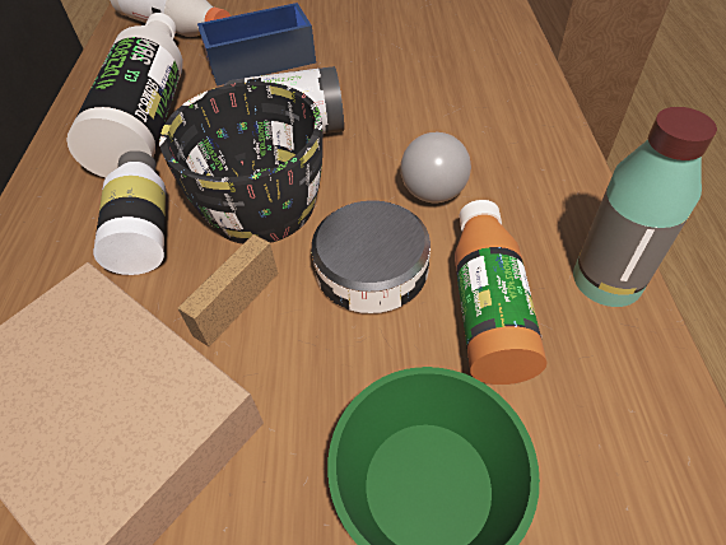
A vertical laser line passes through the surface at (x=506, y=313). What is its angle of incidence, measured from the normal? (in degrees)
2
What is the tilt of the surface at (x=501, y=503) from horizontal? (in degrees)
69
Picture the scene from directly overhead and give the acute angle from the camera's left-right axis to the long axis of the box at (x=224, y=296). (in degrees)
56
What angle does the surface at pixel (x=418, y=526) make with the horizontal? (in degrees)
0
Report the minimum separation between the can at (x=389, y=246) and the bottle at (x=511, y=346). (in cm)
1.8
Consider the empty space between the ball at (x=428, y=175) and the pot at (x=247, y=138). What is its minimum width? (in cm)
6.3
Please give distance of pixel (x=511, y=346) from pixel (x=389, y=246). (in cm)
11.1
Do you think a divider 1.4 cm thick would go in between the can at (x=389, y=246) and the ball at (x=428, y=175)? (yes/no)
Yes.
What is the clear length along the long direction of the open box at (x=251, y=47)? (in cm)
10.2
